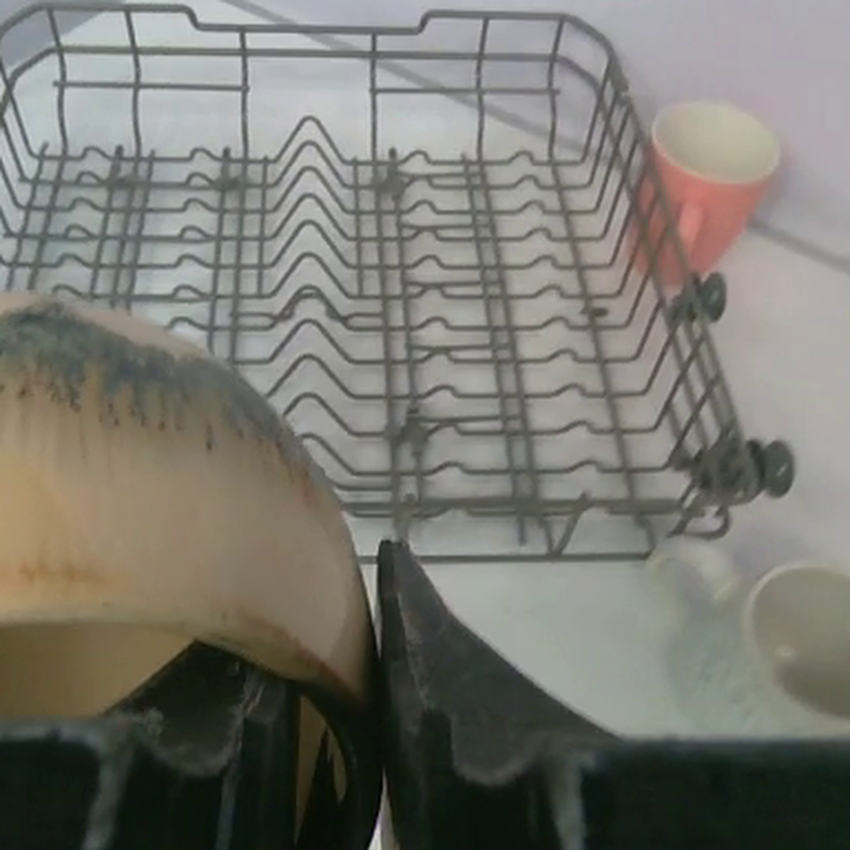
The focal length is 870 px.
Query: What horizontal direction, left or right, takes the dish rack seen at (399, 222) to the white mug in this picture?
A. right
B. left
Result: A
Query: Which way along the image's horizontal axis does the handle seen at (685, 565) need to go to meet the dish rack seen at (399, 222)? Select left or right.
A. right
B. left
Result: B
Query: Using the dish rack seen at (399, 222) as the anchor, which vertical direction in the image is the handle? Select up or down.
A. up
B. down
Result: B
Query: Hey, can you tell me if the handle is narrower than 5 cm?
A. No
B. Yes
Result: B
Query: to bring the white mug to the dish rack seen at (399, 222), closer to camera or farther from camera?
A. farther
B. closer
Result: A
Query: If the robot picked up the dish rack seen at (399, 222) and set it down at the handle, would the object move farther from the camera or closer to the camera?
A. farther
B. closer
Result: B
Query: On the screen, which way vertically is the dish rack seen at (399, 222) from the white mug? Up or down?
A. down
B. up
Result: B
